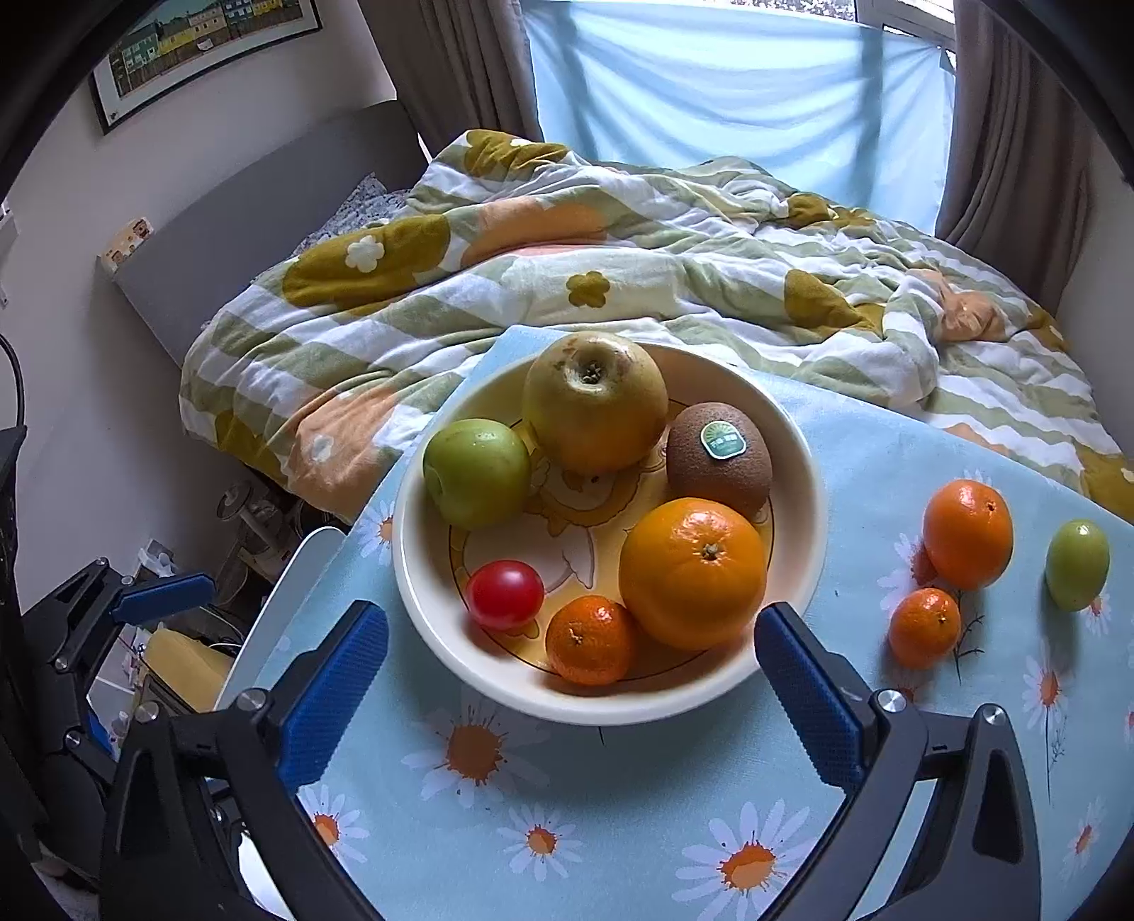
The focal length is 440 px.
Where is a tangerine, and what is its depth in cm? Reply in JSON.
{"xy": [691, 564], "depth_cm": 14.2}
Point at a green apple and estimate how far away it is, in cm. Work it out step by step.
Location: (474, 465)
Opposite edges: (466, 418), (488, 525)
Span in pixels = √((488 - 466)² + (525 - 418)²) = 109 px
Physical span ≈ 5.0 cm
Depth = focal length × physical span / span in pixels = 440 × 5.0 / 109 = 20.2 cm
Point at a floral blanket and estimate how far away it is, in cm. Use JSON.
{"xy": [317, 375], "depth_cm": 61.9}
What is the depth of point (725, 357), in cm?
48.4
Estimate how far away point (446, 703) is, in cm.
17.8
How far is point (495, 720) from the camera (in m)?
0.171
